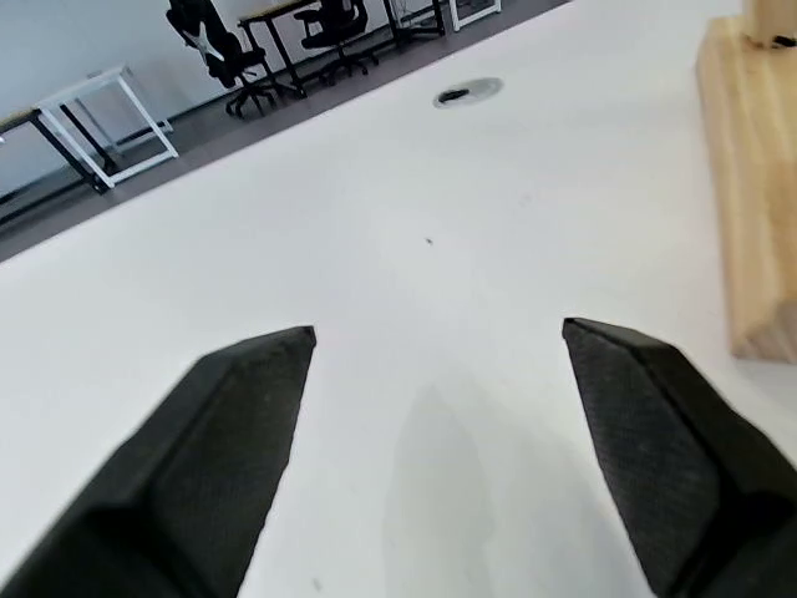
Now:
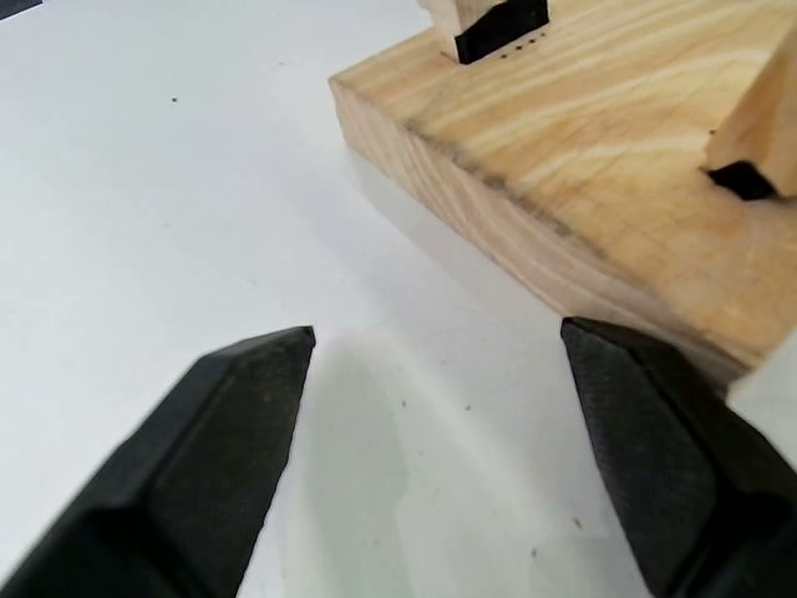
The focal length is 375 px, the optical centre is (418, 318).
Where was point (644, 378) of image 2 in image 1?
on the gripper
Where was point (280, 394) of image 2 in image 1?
on the gripper
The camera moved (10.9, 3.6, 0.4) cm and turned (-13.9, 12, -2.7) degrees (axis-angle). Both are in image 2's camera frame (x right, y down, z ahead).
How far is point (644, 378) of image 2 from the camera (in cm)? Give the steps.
In image 1: it moves with the camera, so can't triangulate
Depth ≈ 6.3 cm
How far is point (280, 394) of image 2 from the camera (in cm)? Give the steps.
In image 1: it moves with the camera, so can't triangulate
Depth ≈ 8.0 cm
